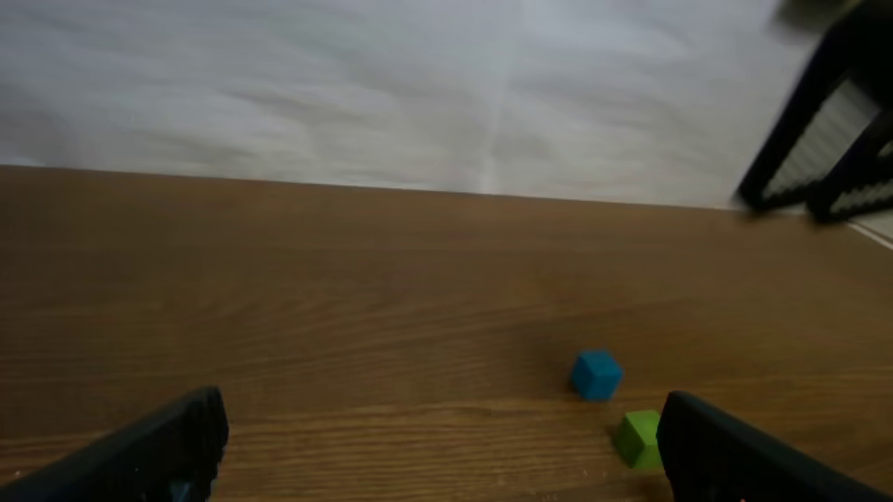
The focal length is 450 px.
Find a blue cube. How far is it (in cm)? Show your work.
Location: (596, 374)
Endpoints: (585, 397), (608, 351)
Size in the image = √((608 − 585)² + (397 − 351)²) = 51 px
True size ≈ 4.1 cm
Distance = focal length × true size / size in the image = 450 × 4.1 / 51 = 36.2 cm
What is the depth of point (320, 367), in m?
0.336
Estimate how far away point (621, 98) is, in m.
0.649
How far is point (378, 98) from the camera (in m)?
0.579
